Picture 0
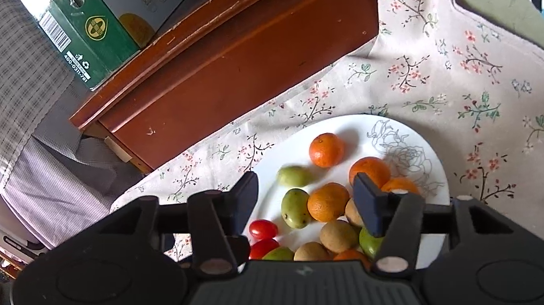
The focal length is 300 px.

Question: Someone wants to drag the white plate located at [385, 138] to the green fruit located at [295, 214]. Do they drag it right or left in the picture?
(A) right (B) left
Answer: (B) left

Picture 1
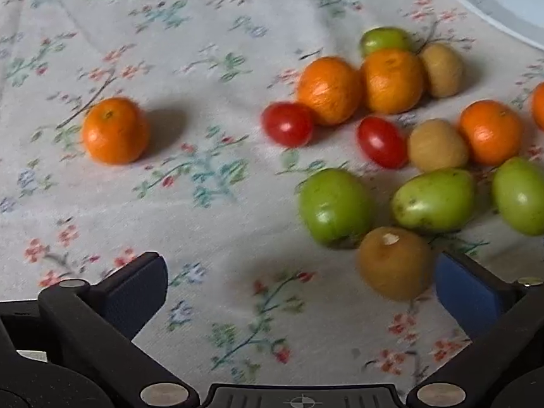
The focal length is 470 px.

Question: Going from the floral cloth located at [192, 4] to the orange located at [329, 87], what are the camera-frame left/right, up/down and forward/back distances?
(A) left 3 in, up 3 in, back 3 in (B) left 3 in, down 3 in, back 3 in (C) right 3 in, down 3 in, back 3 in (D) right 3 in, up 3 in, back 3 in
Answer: (C) right 3 in, down 3 in, back 3 in

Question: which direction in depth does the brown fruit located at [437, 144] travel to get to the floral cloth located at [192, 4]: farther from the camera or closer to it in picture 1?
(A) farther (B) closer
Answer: (A) farther

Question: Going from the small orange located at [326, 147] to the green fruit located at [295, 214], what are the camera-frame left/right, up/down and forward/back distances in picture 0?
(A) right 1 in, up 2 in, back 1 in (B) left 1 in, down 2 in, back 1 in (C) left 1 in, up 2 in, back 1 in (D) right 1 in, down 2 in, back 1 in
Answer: (B) left 1 in, down 2 in, back 1 in

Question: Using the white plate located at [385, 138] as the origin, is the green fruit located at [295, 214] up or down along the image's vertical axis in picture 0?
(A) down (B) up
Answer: (A) down

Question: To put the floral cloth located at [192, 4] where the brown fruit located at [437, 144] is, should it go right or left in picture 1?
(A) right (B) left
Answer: (A) right

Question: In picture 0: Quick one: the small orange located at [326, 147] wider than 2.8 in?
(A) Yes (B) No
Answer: (B) No

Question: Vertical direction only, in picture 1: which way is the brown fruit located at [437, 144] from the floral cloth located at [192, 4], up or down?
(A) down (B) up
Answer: (A) down

